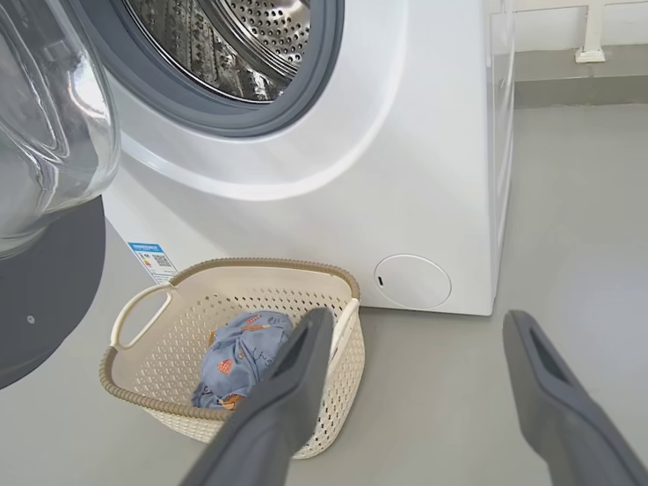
Please tell me the depth of the spot at pixel x=576, y=39 as seen from the camera.
Answer: About 97.9 cm.
Please tell me the depth of the spot at pixel x=541, y=205 as seen from the camera.
Answer: About 74.0 cm.
Of the two, the spot at pixel x=426, y=99 and the spot at pixel x=647, y=22, which is closest to the camera?
Answer: The spot at pixel x=426, y=99.
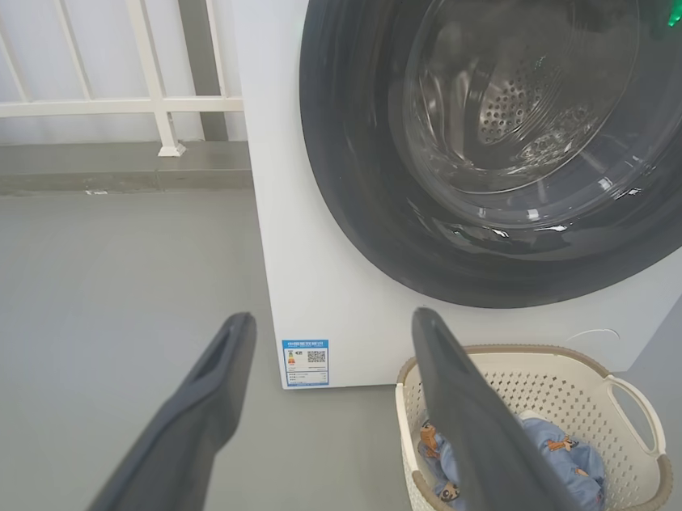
Please tell me the depth of the spot at pixel x=466, y=101 as seen from the camera.
Answer: About 43.2 cm.
Please tell me the depth of the spot at pixel x=272, y=507 as seen from the camera.
Answer: About 51.3 cm.
Of the two, the spot at pixel x=38, y=27 and the spot at pixel x=649, y=325, which is closest to the camera?
Answer: The spot at pixel x=649, y=325.
